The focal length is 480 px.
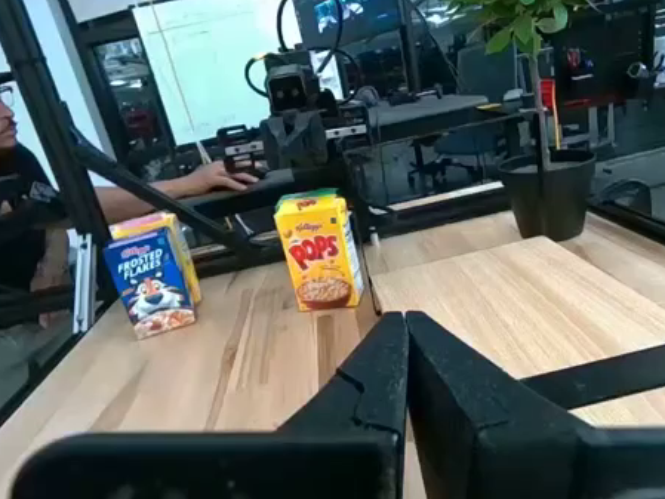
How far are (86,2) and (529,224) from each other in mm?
3753

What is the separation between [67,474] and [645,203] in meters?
0.782

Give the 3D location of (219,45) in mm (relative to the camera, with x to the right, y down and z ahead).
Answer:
(-744, -1361, 3264)

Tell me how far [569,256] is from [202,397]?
1.241 ft

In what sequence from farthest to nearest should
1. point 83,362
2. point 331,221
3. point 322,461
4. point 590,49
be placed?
point 590,49 → point 83,362 → point 331,221 → point 322,461

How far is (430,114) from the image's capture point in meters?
1.121

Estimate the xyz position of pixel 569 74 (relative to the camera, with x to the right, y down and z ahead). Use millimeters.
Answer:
(1238, -914, 2429)

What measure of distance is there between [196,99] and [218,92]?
0.169 meters

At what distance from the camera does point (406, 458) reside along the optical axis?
0.328 metres

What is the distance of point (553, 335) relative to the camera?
1.138 feet

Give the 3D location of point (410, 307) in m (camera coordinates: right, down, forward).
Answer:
(0.072, 0.053, 0.438)

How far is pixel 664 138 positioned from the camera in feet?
14.435

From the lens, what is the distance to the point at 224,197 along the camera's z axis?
1126 millimetres

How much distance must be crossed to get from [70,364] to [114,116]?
3.450 metres

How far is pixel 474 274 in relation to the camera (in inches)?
18.41

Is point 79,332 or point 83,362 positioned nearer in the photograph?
point 83,362

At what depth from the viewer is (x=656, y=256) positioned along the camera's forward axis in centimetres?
50.8

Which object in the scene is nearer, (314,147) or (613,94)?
(314,147)

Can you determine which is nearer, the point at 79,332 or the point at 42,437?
the point at 42,437

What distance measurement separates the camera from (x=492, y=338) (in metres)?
0.361

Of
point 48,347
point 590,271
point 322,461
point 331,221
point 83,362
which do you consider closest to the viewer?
point 322,461

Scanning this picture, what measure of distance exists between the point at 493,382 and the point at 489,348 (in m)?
0.301

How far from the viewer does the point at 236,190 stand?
1.141 m
